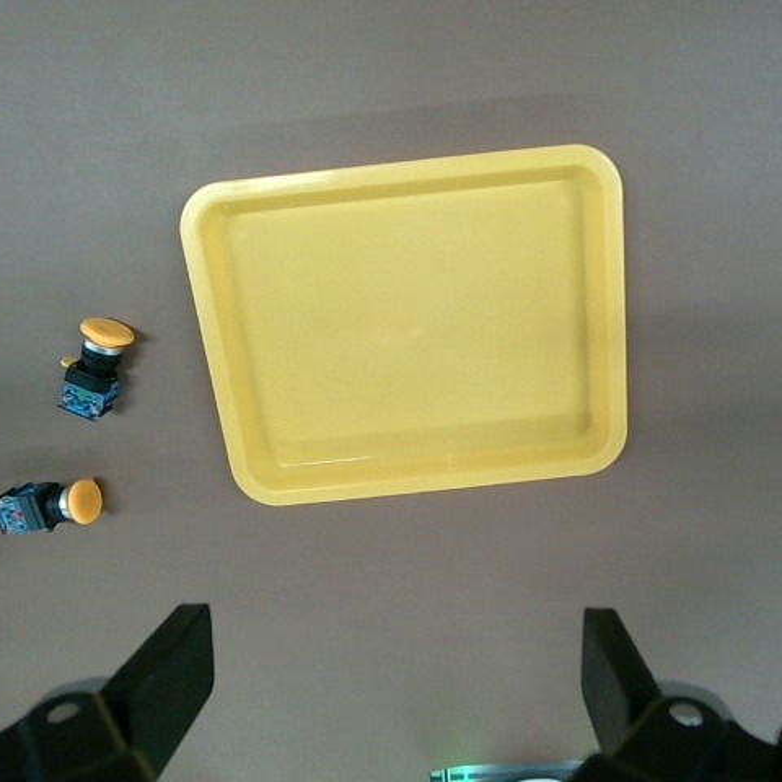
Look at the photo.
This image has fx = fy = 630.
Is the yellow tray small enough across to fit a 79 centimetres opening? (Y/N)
Y

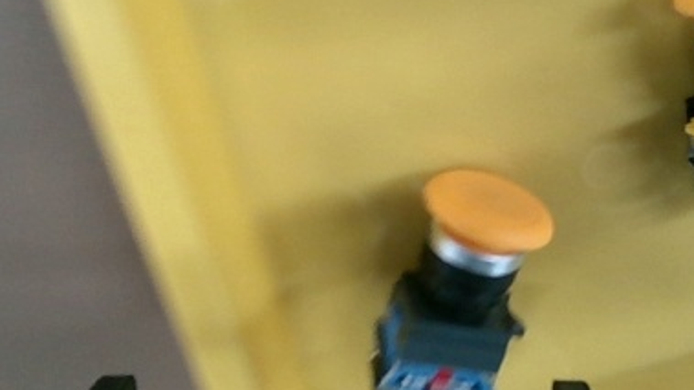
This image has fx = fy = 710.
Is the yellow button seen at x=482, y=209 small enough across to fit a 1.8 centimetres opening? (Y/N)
N

